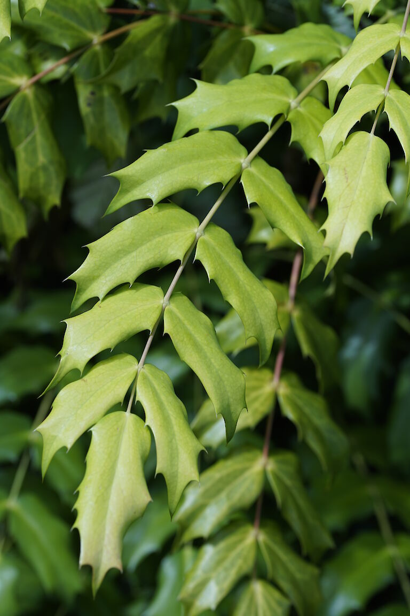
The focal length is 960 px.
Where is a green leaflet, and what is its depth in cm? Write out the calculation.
Location: (116, 493)
Endpoints: (94, 592), (126, 413)
Size in the image = √((126 - 94)² + (592 - 413)²) = 182 px
True size ≈ 9.0 cm
Distance from the camera = focal length · true size / size in the image = 960 · 9.0 / 182 = 47.5 cm
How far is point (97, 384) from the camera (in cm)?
49.8
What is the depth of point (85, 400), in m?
0.49
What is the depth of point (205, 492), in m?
0.62
